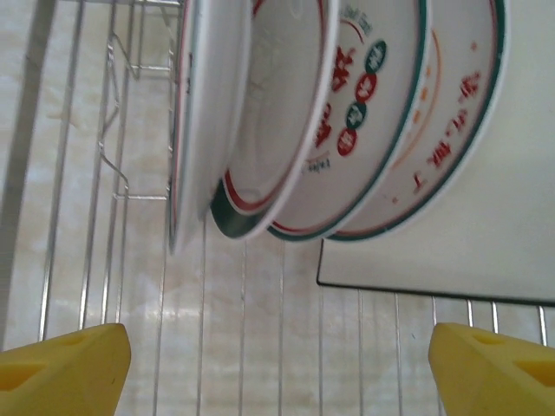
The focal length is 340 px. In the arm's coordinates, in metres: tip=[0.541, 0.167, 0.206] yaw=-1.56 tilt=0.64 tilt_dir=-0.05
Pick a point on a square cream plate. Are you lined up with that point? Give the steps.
Square cream plate: at (486, 251)
Where the gripper would land if it went straight down: (268, 298)
Error right in the picture ≈ 0.098 m
Error up in the picture ≈ 0.028 m
Picture right, in the arm's axes = (cos(yaw), sin(yaw)) = (cos(-1.56), sin(-1.56)) = (0.011, -1.000)
Picture up, in the arm's axes = (-sin(yaw), cos(yaw)) = (1.000, 0.011)
Move = error right · picture right + error up · picture up = 0.098 · (0.011, -1.000) + 0.028 · (1.000, 0.011) = (0.029, -0.098) m
Goal = tip + move = (0.541, 0.167) + (0.029, -0.098) = (0.570, 0.069) m
Length of the move = √(0.029² + (-0.098)²) = 0.102 m
Lined up (within 0.02 m)? 0.102 ≥ 0.02, so no
